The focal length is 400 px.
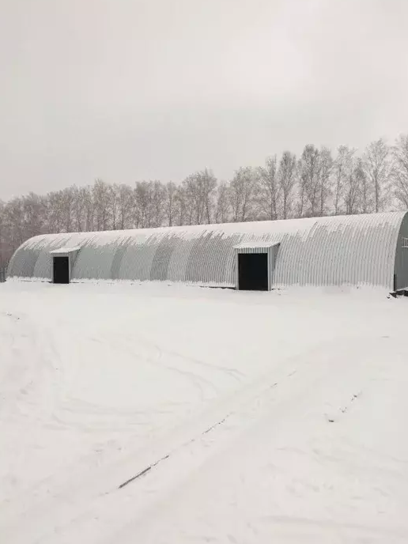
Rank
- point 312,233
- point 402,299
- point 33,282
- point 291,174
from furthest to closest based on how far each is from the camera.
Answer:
point 291,174 > point 33,282 > point 312,233 > point 402,299

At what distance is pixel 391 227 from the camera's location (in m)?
21.3

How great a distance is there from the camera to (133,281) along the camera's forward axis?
27.5 m

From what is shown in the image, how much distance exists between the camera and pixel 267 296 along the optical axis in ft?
67.7

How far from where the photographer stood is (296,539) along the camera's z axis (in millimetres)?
3624

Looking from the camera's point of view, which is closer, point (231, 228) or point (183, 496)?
point (183, 496)

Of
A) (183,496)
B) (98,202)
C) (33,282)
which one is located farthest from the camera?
(98,202)

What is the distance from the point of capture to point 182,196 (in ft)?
201

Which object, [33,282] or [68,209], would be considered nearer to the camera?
[33,282]

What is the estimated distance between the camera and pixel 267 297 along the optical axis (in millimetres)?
20330

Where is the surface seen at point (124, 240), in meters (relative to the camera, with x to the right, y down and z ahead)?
(-6.15, -2.44, 30.75)

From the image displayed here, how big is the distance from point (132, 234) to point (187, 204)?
100 ft

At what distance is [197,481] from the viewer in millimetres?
4547

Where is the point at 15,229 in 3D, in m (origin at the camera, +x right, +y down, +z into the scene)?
(-31.68, -7.14, 66.86)

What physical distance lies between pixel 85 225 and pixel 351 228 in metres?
51.5

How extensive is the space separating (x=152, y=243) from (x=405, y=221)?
55.0 ft

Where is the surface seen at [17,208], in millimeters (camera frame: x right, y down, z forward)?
(-32425, -11121, 69257)

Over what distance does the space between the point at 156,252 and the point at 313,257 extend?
442 inches

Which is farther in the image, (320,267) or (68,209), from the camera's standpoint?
(68,209)

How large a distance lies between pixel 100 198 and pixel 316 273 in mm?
50045

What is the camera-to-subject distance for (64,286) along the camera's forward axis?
2835 centimetres

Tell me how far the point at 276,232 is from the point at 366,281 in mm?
6836

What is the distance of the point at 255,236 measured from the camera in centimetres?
2536
